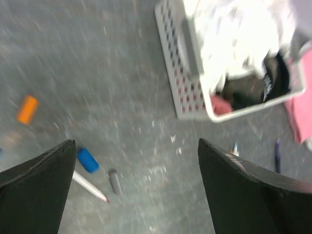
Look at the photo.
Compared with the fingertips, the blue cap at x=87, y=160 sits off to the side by 62 millimetres left.
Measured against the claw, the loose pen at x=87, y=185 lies left.
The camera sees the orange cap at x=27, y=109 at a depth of 245 millimetres.
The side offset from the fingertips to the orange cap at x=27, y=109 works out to 128 millimetres left.
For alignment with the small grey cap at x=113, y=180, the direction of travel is left.
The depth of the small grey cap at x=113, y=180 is 291 millimetres.
